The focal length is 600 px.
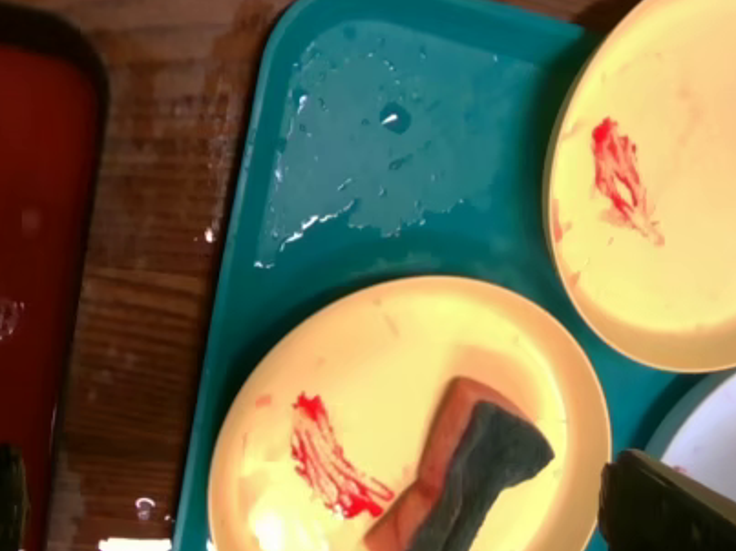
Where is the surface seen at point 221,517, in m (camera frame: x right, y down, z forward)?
(-0.064, 0.105, 0.254)

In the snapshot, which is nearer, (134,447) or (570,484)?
(134,447)

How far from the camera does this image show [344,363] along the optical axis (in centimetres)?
26.4

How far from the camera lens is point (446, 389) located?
0.28 meters

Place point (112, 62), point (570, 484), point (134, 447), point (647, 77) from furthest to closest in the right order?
1. point (570, 484)
2. point (647, 77)
3. point (134, 447)
4. point (112, 62)

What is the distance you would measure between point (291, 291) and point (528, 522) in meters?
0.17

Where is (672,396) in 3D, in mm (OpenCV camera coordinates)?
(157, 63, 321)

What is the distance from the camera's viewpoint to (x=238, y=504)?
261 millimetres

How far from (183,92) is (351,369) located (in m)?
0.14

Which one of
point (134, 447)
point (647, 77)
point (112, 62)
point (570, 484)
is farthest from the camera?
point (570, 484)

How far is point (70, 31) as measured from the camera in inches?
8.48

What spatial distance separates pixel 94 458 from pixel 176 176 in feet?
0.41

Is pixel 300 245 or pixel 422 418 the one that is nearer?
pixel 300 245

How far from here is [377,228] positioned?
26.0cm

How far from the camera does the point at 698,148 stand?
0.29 metres

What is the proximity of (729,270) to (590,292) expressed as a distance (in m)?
0.08

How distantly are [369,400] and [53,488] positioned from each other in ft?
0.46

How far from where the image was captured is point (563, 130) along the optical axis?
24.7 centimetres

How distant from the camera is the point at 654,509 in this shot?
8.5cm

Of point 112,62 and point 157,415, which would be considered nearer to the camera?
point 112,62

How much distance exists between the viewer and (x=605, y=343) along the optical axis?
0.30 metres

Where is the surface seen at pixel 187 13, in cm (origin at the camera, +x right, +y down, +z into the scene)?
(-7.2, -10.4, 22.8)

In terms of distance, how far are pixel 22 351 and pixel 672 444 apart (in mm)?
309
